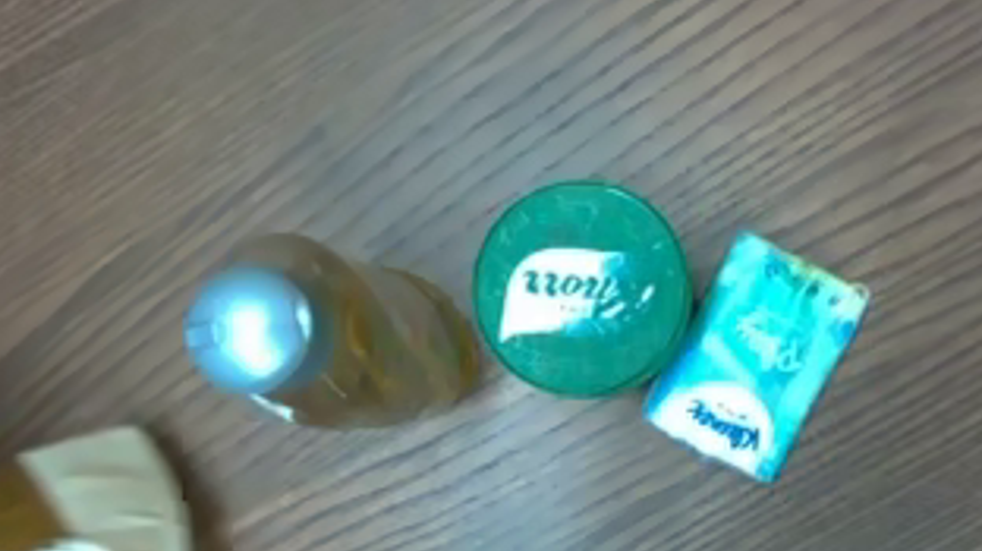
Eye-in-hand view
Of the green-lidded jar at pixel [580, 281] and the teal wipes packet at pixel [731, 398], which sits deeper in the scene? teal wipes packet
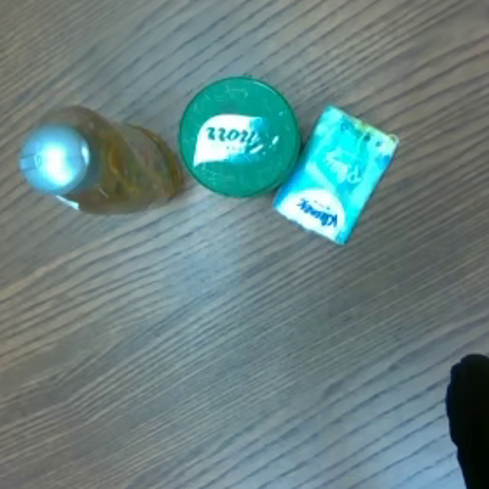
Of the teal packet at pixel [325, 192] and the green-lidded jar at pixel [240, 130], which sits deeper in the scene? teal packet
